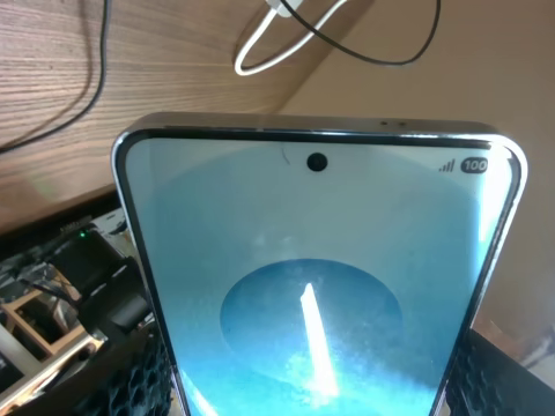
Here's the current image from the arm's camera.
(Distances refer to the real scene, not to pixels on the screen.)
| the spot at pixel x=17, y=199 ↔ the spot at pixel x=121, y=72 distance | 0.160 m |
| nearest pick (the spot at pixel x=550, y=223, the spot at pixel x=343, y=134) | the spot at pixel x=343, y=134 |
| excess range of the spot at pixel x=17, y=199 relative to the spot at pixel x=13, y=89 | 0.109 m |
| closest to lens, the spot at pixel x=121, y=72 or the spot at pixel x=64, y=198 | the spot at pixel x=121, y=72 |
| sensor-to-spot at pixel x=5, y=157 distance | 0.312 m |
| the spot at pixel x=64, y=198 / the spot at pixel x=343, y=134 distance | 0.452 m |
